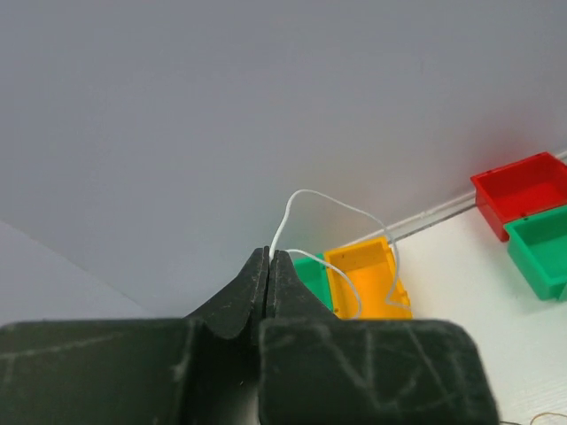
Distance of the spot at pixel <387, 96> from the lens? Maybe 52.3 centimeters.
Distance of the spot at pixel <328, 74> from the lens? Maybe 47.9 centimeters.
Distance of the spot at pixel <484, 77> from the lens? Maybe 54.0 centimeters.
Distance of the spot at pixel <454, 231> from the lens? Maybe 68.3 centimeters.
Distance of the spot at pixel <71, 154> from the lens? Maybe 46.8 centimeters.
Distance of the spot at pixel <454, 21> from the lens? Maybe 46.6 centimeters.
